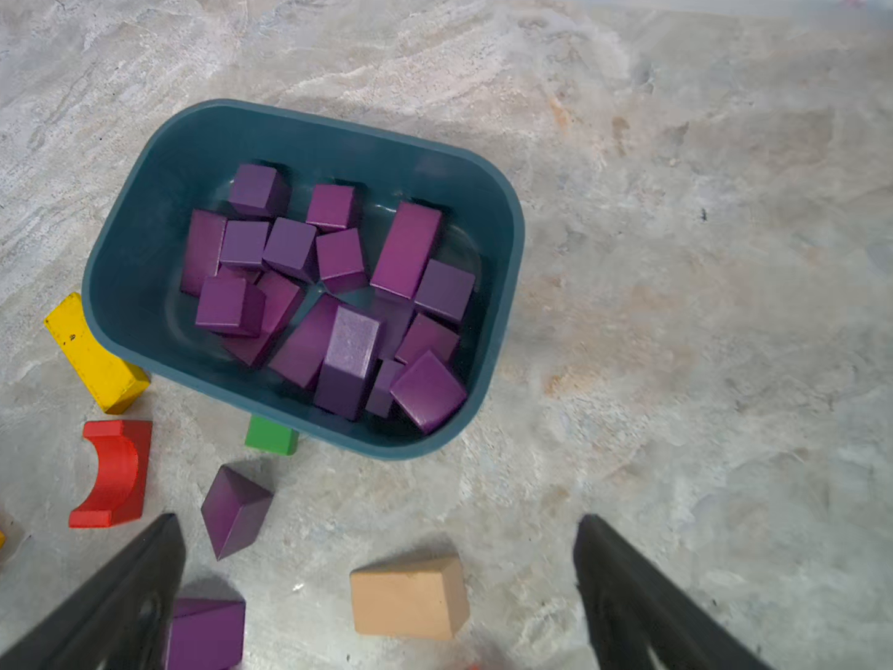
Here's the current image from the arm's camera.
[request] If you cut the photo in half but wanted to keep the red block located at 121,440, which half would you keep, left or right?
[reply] left
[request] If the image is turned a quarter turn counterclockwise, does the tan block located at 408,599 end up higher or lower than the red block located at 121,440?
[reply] higher
